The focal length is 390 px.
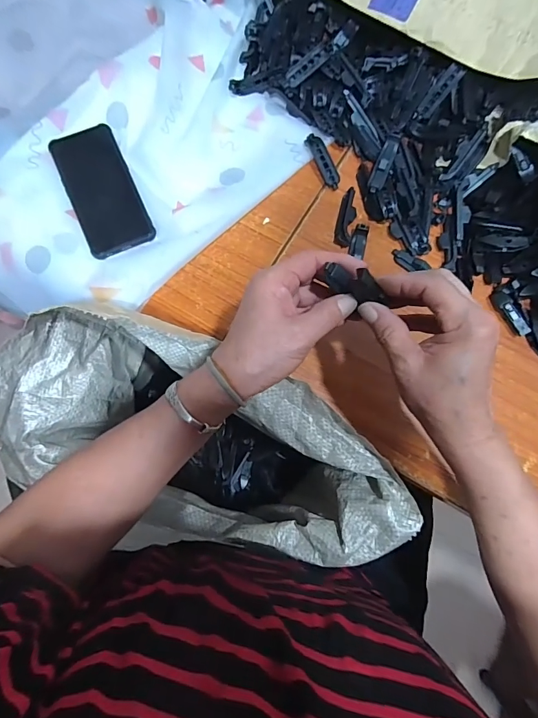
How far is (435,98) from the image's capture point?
458 millimetres

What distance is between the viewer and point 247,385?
284mm

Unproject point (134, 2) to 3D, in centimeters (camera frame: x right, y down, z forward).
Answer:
(-19.3, -51.0, 55.0)

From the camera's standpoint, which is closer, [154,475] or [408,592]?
[154,475]

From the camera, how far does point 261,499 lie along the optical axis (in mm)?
570

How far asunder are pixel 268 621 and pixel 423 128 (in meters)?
0.533

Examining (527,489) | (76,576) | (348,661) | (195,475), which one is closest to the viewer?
(348,661)

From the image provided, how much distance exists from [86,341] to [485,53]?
551 millimetres

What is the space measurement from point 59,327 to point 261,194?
0.274 meters

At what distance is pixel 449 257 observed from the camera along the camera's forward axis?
440 millimetres

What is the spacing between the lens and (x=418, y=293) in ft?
0.907

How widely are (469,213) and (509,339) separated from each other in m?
0.148

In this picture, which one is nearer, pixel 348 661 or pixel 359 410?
pixel 348 661

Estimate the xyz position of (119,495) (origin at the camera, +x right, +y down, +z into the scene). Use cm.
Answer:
(-10.7, 9.8, 28.1)

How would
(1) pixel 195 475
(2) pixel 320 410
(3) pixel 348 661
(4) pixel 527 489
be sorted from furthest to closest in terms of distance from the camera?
1. (1) pixel 195 475
2. (2) pixel 320 410
3. (4) pixel 527 489
4. (3) pixel 348 661

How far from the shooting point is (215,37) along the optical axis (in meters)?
0.509

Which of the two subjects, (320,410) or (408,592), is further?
(408,592)

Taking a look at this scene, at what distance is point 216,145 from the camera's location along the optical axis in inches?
18.89

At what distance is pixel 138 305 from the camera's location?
1.409ft

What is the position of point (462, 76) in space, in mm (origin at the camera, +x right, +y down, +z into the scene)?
(218, -320, 437)

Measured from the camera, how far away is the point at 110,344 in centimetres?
51.2

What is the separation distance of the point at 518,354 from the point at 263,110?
42.5 centimetres

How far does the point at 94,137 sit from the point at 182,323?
0.254 meters
